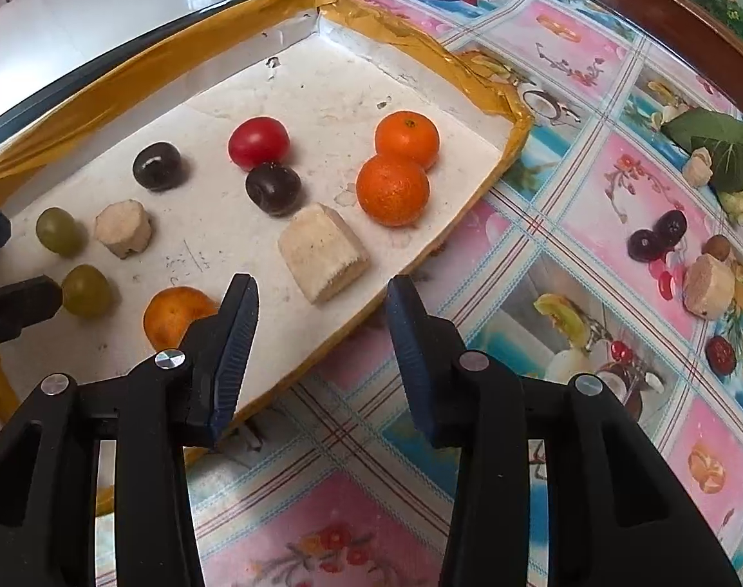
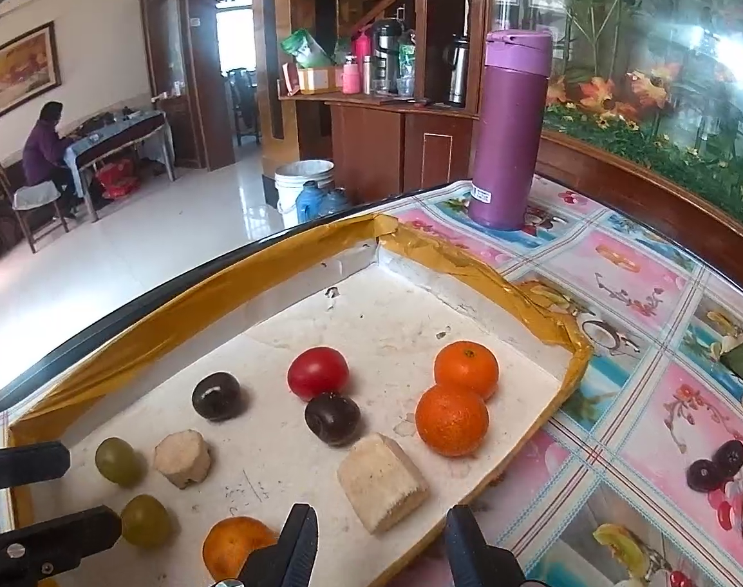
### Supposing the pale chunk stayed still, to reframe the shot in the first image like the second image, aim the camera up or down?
up

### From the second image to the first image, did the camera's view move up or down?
down

